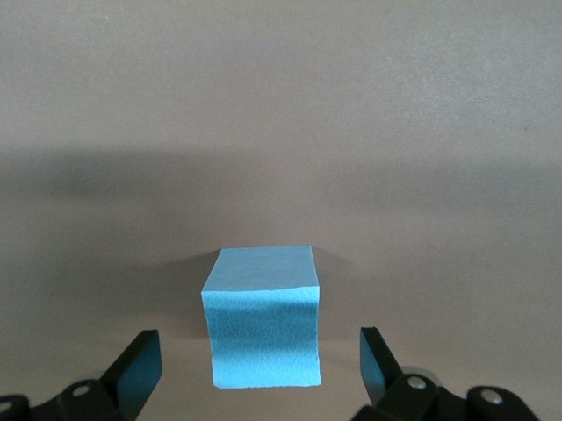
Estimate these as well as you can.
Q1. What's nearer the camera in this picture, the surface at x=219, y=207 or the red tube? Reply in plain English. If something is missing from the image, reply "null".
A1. null

Q2. Give a pixel on the blue block, and its distance along the optical axis in inches. If something is missing from the image, reply "null".
A2. x=262, y=317, 6.5 inches

